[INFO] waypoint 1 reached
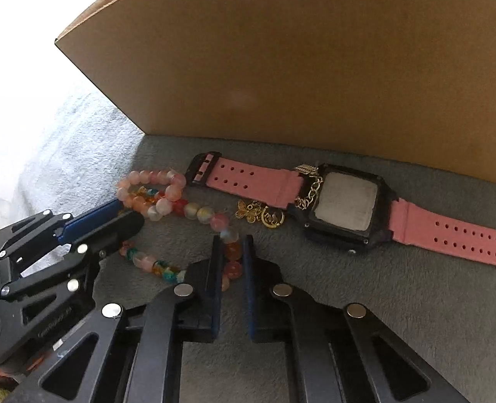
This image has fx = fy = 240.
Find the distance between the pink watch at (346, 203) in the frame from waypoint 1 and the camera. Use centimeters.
Around 11.7 cm.
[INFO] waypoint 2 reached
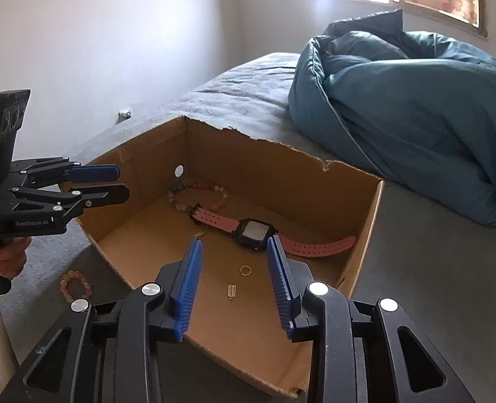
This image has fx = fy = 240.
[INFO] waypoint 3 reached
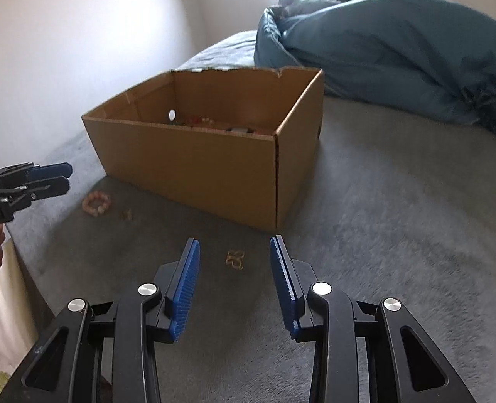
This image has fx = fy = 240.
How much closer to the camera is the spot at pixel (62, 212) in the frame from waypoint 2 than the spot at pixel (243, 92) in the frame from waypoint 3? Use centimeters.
23.6 cm.
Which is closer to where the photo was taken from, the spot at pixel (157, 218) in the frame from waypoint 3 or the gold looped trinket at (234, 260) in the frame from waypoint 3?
The gold looped trinket at (234, 260) in the frame from waypoint 3.
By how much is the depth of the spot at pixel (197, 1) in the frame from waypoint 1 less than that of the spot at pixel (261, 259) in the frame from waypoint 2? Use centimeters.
22.5 cm.
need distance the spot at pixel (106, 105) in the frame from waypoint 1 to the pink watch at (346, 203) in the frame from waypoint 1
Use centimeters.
Around 28.6 cm.
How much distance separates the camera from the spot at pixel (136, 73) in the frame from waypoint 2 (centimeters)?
Around 122.9 cm.
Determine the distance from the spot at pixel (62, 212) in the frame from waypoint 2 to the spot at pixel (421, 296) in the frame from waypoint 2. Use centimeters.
Around 38.8 cm.
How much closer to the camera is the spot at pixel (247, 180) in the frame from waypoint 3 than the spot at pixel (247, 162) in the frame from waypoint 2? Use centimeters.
11.6 cm.
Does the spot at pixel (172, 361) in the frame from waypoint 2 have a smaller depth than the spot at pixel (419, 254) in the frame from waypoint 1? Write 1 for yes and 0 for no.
0
